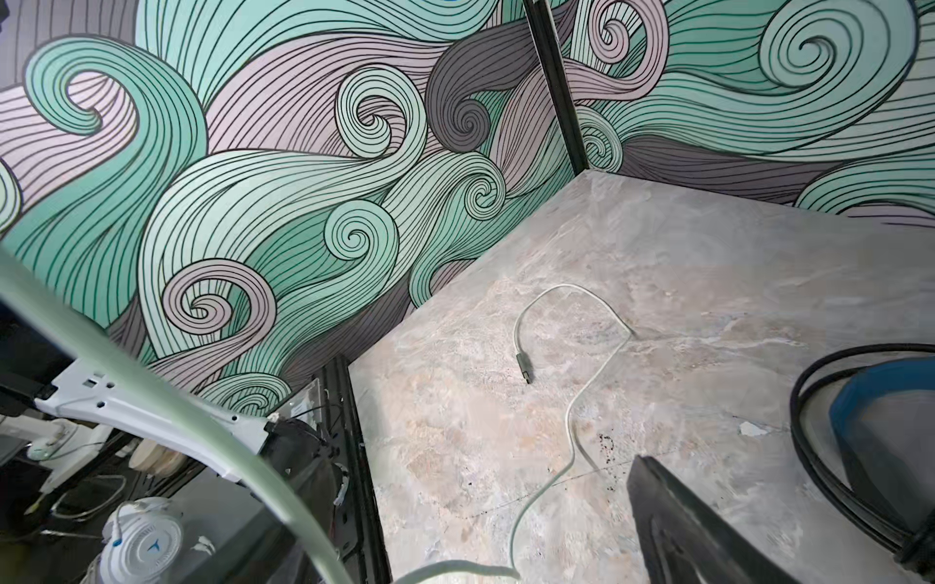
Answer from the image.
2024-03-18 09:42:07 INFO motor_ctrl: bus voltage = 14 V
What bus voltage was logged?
The logged bus voltage was 14 V.
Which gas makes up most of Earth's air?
Nitrogen
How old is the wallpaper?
I can't tell the wallpaper's age from a photo.
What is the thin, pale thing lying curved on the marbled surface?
It's a cable with a USB plug on its end.
What is the projected distance from the fingertips to the spot at x=870, y=445 along the approach direction, in mm? Digits only.
129
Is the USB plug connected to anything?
No, it's unplugged.
